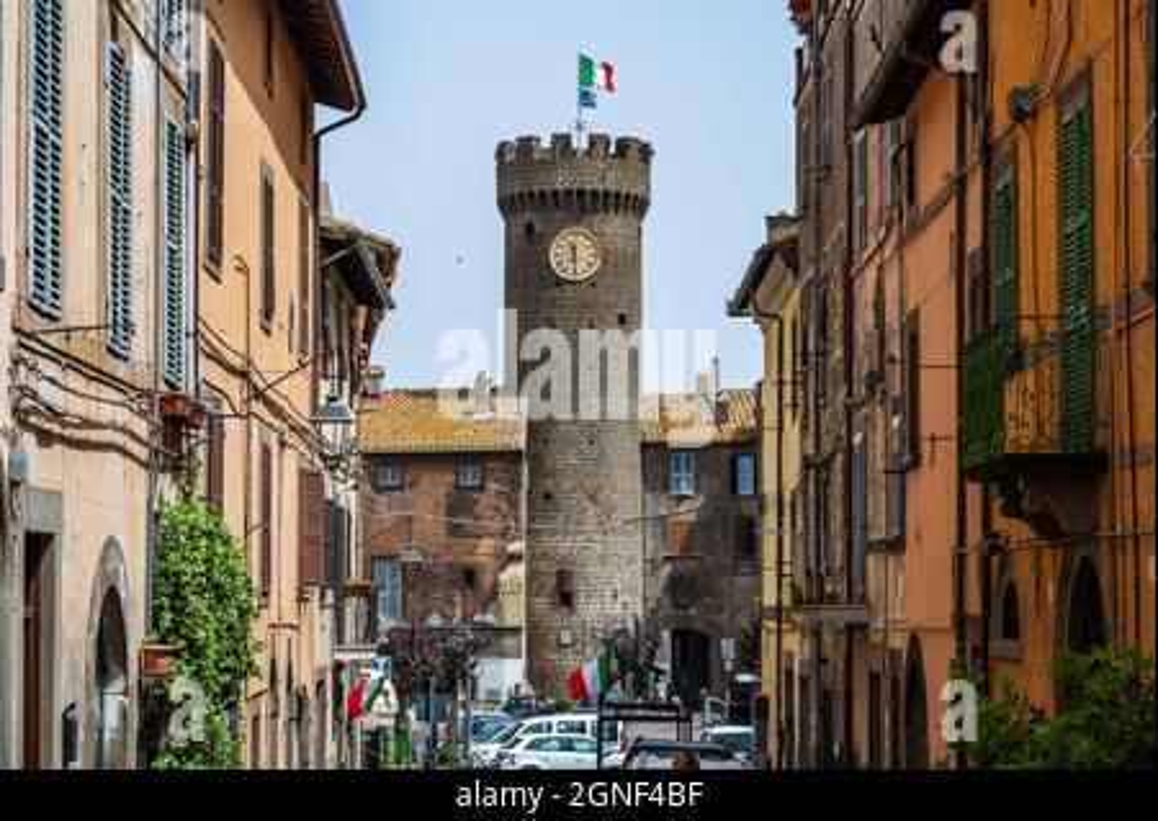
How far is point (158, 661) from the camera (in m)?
18.797
